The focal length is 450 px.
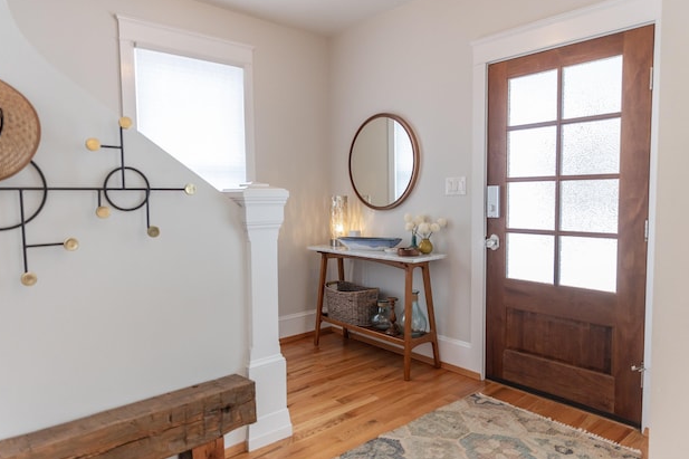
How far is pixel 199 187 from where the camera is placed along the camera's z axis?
1.85 m

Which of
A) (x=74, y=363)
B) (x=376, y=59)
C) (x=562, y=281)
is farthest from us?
(x=376, y=59)

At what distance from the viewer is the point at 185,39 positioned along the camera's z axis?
3.10 metres

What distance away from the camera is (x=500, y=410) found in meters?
2.43

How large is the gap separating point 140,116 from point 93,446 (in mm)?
2126

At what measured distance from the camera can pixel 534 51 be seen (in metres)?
2.54

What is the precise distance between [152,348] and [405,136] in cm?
225

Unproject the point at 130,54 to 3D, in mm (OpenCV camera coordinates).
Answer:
(-1365, -1116, 2876)

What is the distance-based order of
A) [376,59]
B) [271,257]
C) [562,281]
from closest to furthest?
[271,257]
[562,281]
[376,59]

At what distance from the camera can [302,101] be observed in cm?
379

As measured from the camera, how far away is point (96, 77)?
2772mm

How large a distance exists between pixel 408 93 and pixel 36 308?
2633 mm

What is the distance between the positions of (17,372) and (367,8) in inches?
121

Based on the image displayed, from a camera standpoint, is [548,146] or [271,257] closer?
[271,257]

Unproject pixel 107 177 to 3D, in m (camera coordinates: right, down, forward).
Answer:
(-0.84, -0.19, 1.61)

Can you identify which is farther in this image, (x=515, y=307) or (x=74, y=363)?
(x=515, y=307)

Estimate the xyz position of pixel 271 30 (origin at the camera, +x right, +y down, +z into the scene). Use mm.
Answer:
(-572, -1564, 3565)

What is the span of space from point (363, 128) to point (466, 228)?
48.1 inches

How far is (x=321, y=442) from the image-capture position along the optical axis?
2112mm

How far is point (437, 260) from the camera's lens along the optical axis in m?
3.13

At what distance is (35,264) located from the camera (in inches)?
58.1

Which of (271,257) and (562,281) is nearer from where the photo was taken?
(271,257)

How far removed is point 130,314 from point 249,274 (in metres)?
0.51
